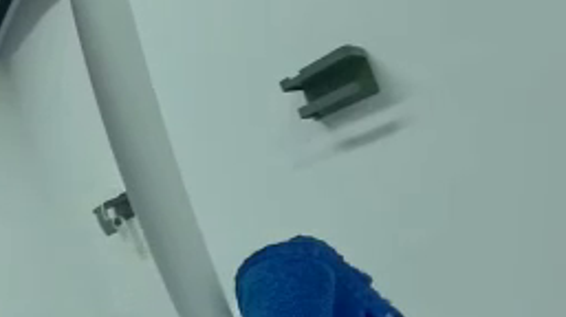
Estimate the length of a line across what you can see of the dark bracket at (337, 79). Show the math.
Actual size ≈ 15.3 cm
Endpoints: (305, 94), (372, 64)
Size in the image = √((372 − 305)² + (94 − 64)²) = 73 px
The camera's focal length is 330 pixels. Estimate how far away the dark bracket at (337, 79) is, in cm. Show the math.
Depth = focal length × actual size ÷ size in the image = 330 × 15.3 ÷ 73 = 69.2 cm
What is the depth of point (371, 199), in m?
0.76
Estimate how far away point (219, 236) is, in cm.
108.8
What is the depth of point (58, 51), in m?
1.46
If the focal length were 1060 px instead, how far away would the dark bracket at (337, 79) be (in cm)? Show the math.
Depth = focal length × actual size ÷ size in the image = 1060 × 15.3 ÷ 73 = 222.2 cm
